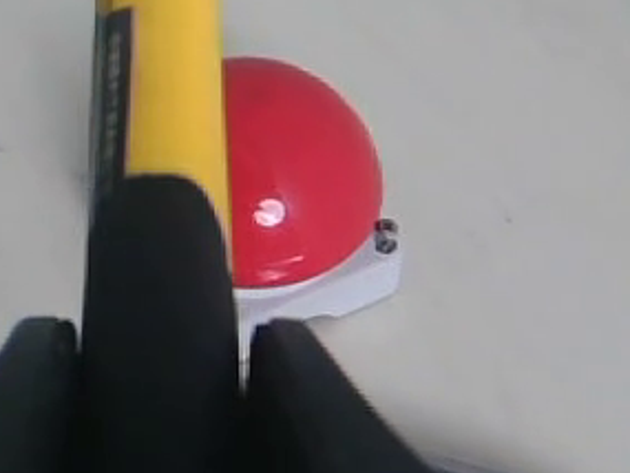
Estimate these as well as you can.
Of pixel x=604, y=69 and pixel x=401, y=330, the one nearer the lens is pixel x=401, y=330.
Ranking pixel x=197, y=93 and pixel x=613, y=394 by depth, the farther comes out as pixel x=613, y=394.
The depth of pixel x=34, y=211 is 39.7 cm.
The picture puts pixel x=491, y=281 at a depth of 39.1 cm.
